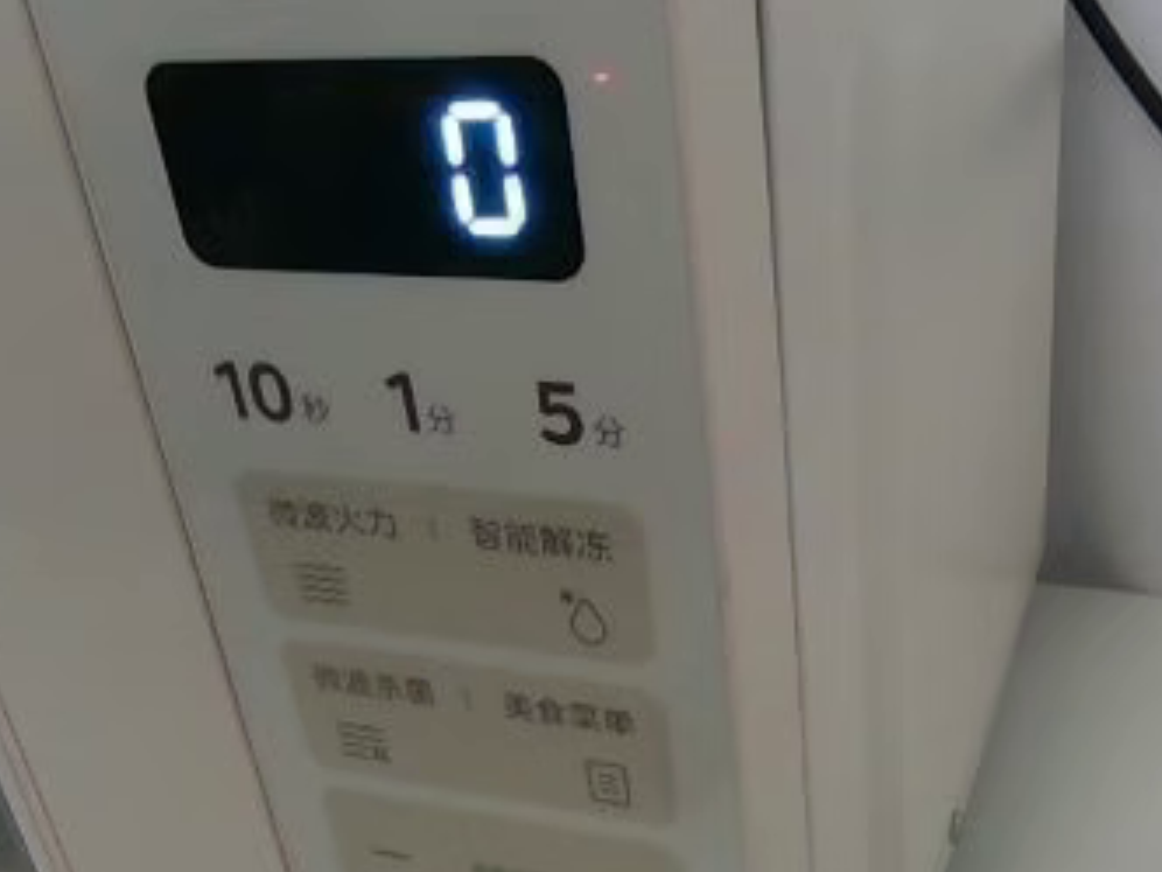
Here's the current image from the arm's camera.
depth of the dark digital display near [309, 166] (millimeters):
155
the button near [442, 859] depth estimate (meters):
0.207
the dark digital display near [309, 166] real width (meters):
0.024
